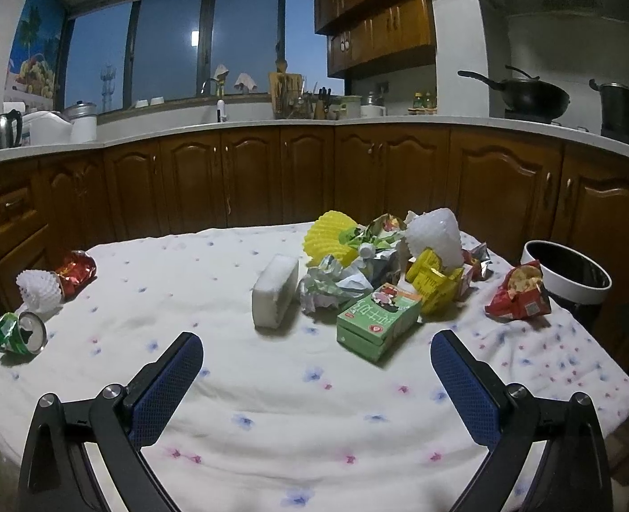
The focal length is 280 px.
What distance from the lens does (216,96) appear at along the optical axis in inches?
67.06

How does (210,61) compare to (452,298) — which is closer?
(452,298)

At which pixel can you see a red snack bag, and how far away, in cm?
[519,296], 25.2 cm

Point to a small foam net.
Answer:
(38, 289)

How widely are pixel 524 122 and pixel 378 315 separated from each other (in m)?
0.783

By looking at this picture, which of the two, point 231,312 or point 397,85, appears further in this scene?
point 397,85

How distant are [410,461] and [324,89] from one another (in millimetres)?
2196

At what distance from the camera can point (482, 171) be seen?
30.93 inches

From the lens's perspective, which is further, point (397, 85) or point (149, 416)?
point (397, 85)

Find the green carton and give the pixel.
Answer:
[378,320]

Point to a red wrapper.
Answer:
(76, 269)

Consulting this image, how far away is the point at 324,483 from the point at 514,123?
93.5cm

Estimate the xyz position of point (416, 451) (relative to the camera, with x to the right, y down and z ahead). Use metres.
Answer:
(0.069, 0.133, 0.144)

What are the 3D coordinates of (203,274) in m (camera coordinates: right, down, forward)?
(-0.165, 0.027, 0.388)

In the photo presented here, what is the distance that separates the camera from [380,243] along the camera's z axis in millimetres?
335

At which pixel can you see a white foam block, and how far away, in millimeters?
[275,291], 261 millimeters

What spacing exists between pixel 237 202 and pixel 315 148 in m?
0.578

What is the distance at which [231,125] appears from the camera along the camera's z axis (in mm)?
1378

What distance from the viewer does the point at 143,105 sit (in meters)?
1.555

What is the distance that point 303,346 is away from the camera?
0.255 m

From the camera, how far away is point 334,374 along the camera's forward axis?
22.0 cm

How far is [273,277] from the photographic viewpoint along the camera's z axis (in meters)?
0.280

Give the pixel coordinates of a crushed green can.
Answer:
[20, 334]
